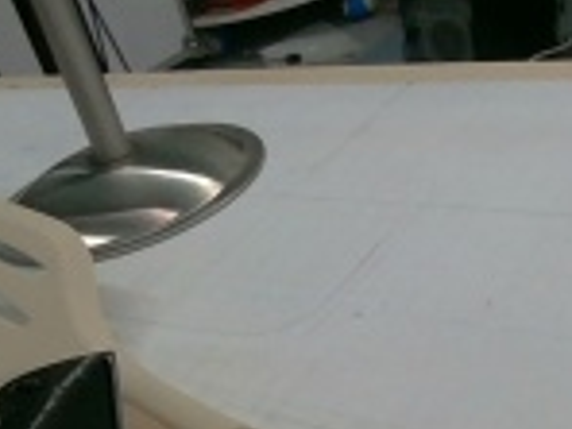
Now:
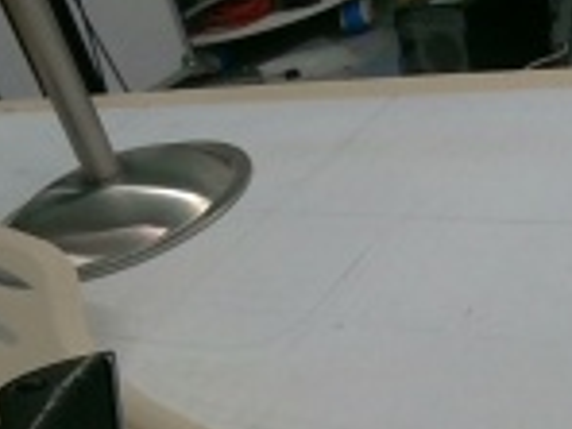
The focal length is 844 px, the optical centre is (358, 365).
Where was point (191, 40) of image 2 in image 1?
[192, 21]
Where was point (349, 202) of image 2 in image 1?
[365, 189]
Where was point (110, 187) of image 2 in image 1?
[119, 168]
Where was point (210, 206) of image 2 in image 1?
[222, 190]
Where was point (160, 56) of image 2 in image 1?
[162, 36]
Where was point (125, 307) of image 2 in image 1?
[139, 289]
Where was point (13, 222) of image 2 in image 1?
[21, 199]
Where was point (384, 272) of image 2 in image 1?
[402, 261]
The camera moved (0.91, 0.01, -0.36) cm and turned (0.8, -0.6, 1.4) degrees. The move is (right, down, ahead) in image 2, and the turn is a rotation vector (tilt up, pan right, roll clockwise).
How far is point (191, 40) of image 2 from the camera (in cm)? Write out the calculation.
Match in image 1: (192, 21)
Lens distortion: small
Corrected for the turn = (192, 21) rotated by (-0.8, 0.6, -1.4) degrees = (194, 39)
Parallax in x = 194 - 191 = 3 px, too small to triangulate
Depth: about 257.7 cm
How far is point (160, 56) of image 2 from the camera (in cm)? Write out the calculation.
Match in image 1: (162, 36)
Lens distortion: small
Corrected for the turn = (162, 36) rotated by (-0.8, 0.6, -1.4) degrees = (165, 55)
Parallax in x = 165 - 160 = 5 px, too small to triangulate
Depth: about 251.0 cm
